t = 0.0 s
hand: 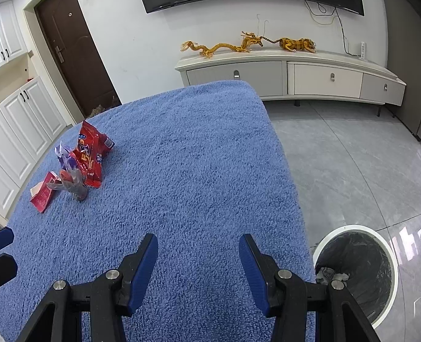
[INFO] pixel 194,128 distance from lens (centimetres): 28.4
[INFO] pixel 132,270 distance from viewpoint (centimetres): 7.3
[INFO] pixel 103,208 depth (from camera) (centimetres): 20.6
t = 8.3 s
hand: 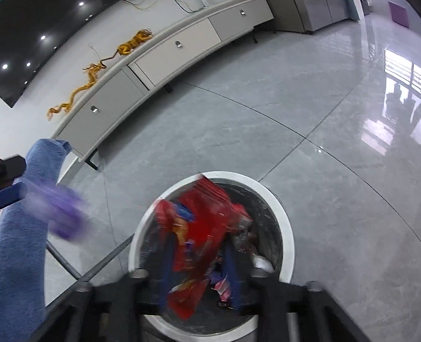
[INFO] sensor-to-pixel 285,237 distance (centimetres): 19.8
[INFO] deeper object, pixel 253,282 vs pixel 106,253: pixel 106,253
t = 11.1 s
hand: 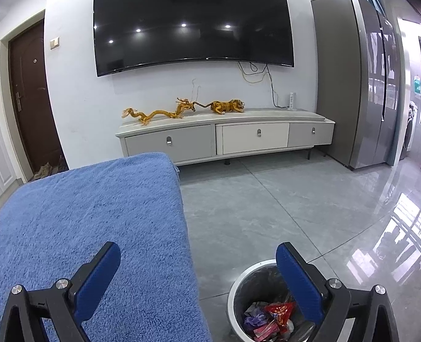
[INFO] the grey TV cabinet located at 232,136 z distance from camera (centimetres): 129.2
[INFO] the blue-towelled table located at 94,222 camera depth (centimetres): 27.6
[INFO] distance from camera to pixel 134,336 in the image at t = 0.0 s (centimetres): 9.8
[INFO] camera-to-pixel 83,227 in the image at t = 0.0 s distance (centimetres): 18.9
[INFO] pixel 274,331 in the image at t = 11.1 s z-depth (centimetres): 36.3
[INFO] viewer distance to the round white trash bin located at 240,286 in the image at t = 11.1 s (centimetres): 37.8
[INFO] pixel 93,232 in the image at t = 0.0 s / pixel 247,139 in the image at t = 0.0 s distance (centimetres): 22.3
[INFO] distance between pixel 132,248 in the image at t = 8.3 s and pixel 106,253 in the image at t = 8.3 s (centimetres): 55.2
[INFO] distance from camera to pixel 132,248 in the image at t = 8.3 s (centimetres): 27.5
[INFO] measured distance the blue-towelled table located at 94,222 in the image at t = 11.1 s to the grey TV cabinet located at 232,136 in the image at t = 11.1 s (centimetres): 112.4
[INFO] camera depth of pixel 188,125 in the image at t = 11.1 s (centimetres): 116.8
